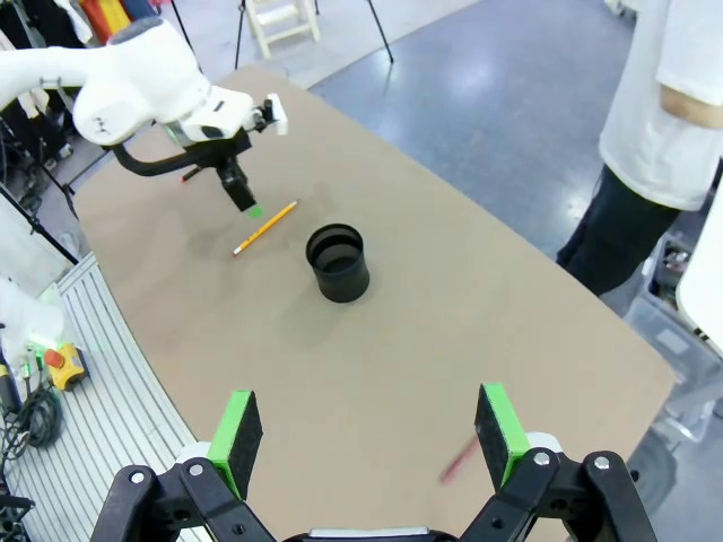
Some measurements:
excess range of pixel (66, 350) relative to pixel (395, 519) - 259 millimeters
Euclidean pixel (207, 367)–pixel (484, 158) - 1789 millimeters
range to pixel (208, 287) - 678 millimeters
estimated depth of pixel (484, 158) - 1975 millimeters
